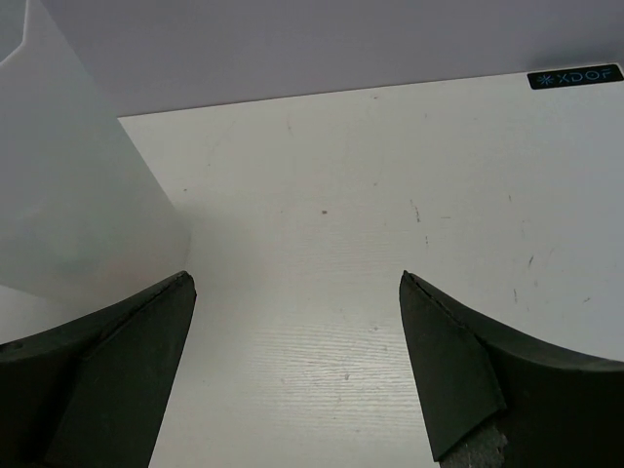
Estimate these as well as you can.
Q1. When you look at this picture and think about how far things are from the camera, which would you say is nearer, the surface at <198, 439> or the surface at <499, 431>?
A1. The surface at <499, 431> sits closer.

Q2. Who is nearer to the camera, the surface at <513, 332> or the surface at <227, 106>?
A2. The surface at <513, 332>, it seems.

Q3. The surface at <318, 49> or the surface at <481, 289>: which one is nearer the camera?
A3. That would be the surface at <481, 289>.

